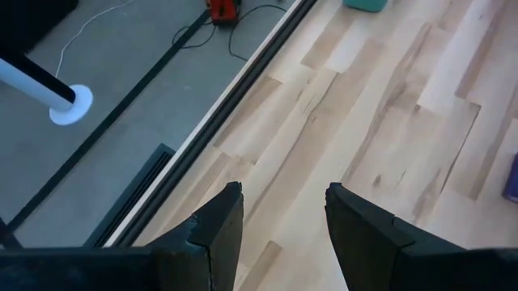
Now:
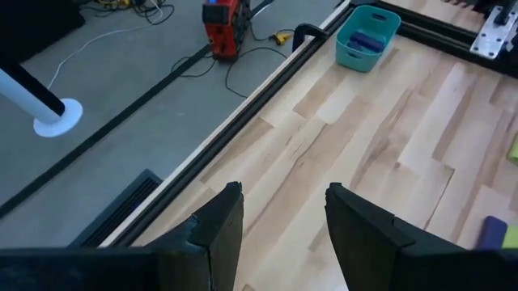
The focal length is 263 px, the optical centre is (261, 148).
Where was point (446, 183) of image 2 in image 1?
[471, 121]
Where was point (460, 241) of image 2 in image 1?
[488, 179]
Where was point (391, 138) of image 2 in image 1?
[409, 80]
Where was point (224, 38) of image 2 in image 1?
[222, 1]
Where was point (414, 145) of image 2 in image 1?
[435, 84]
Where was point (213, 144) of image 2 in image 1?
[221, 108]
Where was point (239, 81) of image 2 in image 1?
[242, 45]
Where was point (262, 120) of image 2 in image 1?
[269, 78]
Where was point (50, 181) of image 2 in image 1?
[75, 167]
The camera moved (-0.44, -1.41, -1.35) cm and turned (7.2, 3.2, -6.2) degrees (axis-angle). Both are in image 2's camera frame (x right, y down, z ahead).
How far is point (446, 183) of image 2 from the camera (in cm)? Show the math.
In image 1: (471, 121)
Lens distortion: small
Corrected for the turn = (471, 121) rotated by (-7.2, -3.2, 6.2) degrees = (448, 176)
Shift in y = 176 - 183 = -7 px, too small to triangulate
Depth by eye: about 44.5 cm
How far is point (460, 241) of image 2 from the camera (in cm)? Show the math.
In image 1: (488, 179)
Lens distortion: small
Corrected for the turn = (488, 179) rotated by (-7.2, -3.2, 6.2) degrees = (463, 234)
Shift in y = 234 - 241 = -7 px, too small to triangulate
Depth by eye: about 39.8 cm
